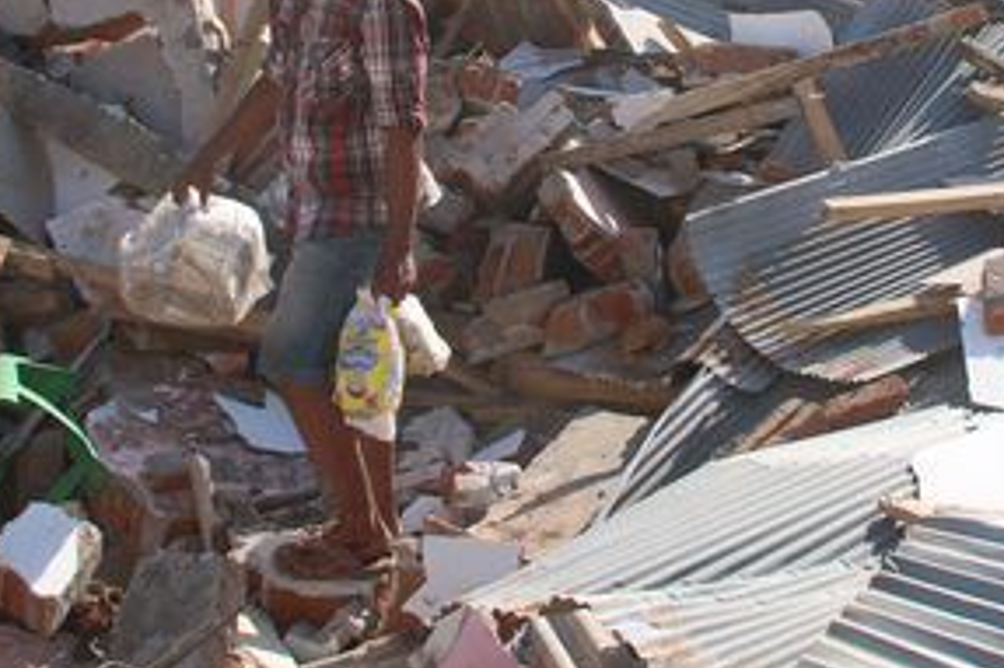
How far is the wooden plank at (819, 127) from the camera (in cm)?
701.2
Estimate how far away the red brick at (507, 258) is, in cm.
651.6
